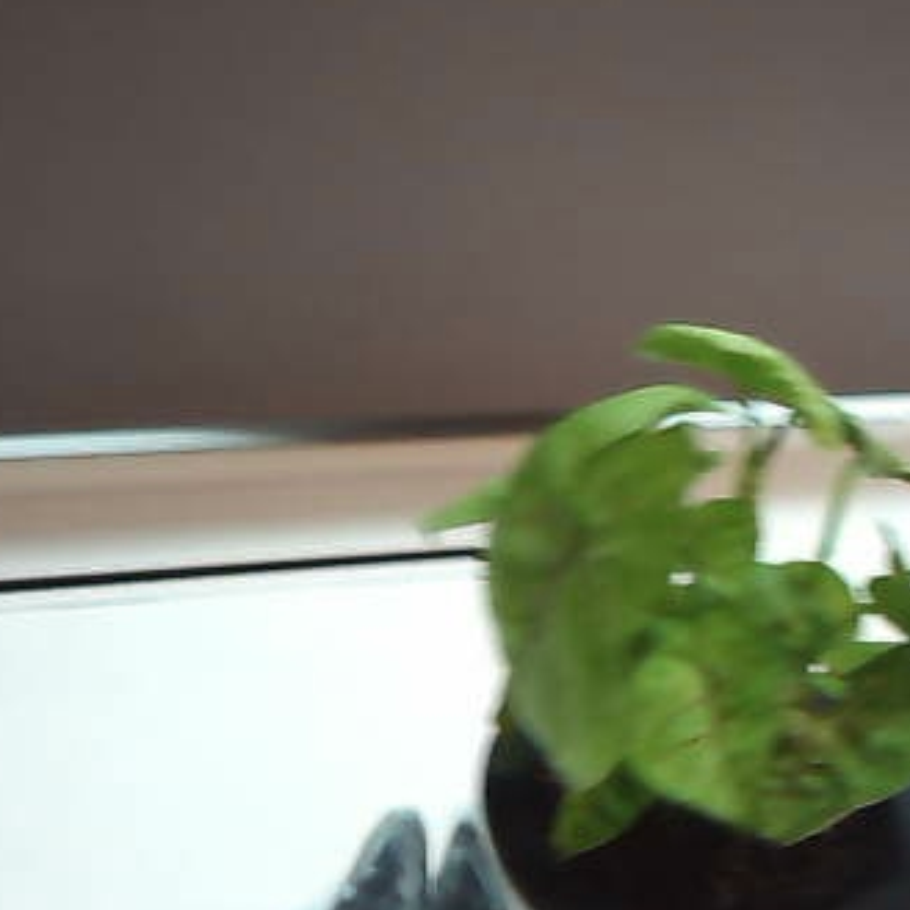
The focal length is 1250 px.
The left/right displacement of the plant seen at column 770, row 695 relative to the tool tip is 2 inches right.
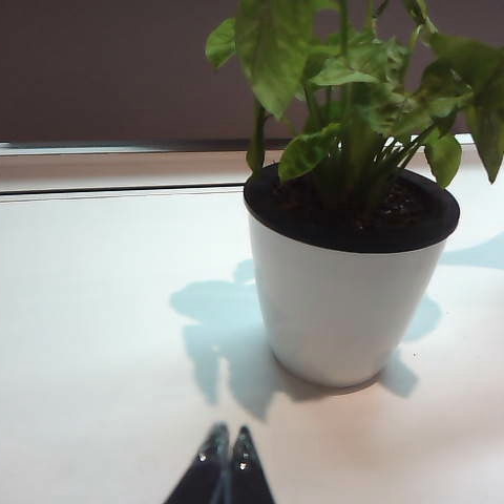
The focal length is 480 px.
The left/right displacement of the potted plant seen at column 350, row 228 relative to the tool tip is 2 inches right.
